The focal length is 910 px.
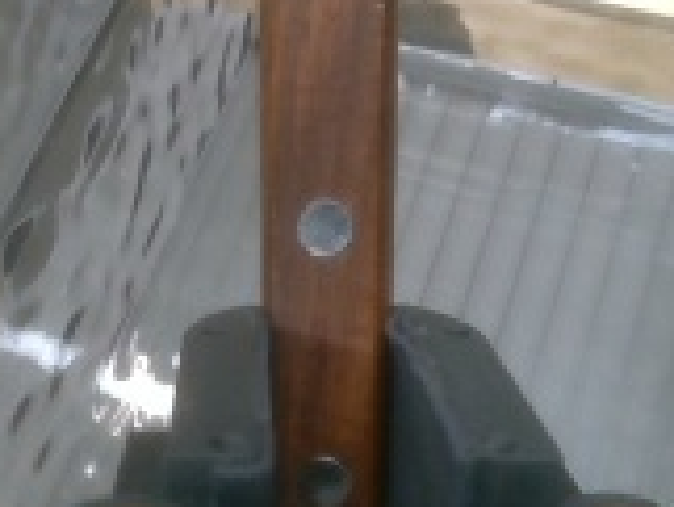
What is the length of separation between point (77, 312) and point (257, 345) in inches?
4.93

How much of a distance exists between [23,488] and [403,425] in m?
0.14

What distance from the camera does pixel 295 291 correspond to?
8.4 centimetres

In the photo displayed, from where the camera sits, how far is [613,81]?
0.831 ft

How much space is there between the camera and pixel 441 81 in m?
0.26

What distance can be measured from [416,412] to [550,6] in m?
0.18

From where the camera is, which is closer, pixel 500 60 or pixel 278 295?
pixel 278 295

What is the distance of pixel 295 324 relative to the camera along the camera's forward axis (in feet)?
0.28

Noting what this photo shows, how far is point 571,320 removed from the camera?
9.15 inches

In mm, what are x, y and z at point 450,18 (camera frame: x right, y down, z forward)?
(29, -62, 253)

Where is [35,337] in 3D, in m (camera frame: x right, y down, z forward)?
(-0.063, 0.017, 0.184)

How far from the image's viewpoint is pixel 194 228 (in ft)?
0.80

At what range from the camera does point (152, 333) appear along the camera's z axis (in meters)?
0.23

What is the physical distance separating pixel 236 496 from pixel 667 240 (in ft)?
0.65

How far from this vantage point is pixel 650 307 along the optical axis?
9.19 inches

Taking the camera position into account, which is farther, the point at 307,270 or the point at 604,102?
the point at 604,102

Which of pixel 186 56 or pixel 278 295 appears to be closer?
pixel 278 295

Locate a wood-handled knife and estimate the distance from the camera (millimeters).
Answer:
[328, 131], 84 millimeters
